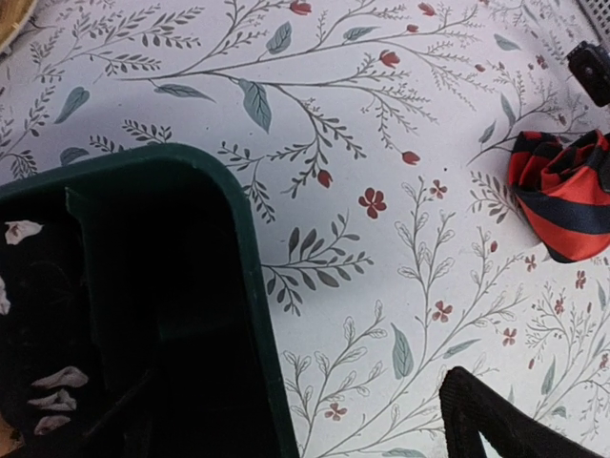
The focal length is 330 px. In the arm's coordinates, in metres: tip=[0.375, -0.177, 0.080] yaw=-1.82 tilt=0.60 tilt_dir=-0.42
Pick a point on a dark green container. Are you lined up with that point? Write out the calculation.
Dark green container: pixel (170, 276)
Going straight down, the gripper lands at: (287, 339)
Offset right in the image ≈ -0.064 m
Offset up in the image ≈ 0.034 m
Image right, in the arm's axes = (cos(yaw), sin(yaw)) = (cos(-1.82), sin(-1.82)) = (-0.247, -0.969)
Image up, in the arm's axes = (-sin(yaw), cos(yaw)) = (0.969, -0.247)
Move = offset right * image right + offset up * image up = -0.064 * (-0.247, -0.969) + 0.034 * (0.969, -0.247) = (0.049, 0.054) m
Target = tip + move = (0.375, -0.177) + (0.049, 0.054) = (0.424, -0.123) m
Distance to move = sqrt(0.049^2 + 0.054^2) = 0.073 m
Lined up (within 0.02 m)? 0.073 >= 0.02, so no
